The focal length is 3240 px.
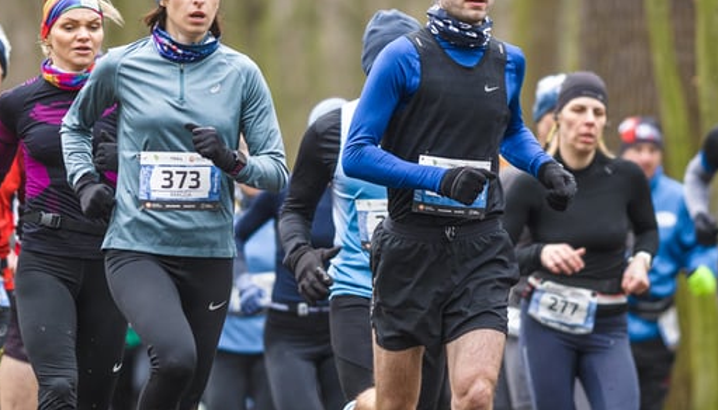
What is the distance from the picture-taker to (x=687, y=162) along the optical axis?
25883mm

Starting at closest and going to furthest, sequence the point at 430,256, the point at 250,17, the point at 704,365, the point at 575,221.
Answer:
the point at 430,256
the point at 575,221
the point at 704,365
the point at 250,17

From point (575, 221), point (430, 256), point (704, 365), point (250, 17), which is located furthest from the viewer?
point (250, 17)

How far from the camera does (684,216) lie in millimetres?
20683

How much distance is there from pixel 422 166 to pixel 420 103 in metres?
0.48

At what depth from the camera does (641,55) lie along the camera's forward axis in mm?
28925

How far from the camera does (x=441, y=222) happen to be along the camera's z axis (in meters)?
13.0

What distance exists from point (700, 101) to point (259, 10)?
23.2 metres

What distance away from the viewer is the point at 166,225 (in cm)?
1361

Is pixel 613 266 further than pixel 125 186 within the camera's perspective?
Yes

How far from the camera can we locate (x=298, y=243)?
14377 mm

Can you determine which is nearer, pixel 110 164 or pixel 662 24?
pixel 110 164

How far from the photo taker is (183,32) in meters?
13.9

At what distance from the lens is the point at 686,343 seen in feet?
90.3

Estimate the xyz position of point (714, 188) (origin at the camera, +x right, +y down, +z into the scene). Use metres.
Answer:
(2.99, -0.14, 27.21)

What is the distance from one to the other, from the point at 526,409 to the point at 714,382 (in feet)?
26.9

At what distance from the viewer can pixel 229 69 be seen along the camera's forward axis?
14022 mm

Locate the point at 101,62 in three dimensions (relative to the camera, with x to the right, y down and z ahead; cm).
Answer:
(-110, -61, 1390)

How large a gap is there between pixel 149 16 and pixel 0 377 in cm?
290

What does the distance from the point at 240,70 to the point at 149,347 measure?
1461mm

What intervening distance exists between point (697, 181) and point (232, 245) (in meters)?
6.66

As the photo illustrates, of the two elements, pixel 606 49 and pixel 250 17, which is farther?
pixel 250 17

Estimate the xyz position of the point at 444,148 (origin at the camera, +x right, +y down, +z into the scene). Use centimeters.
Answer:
(34, -23, 1294)
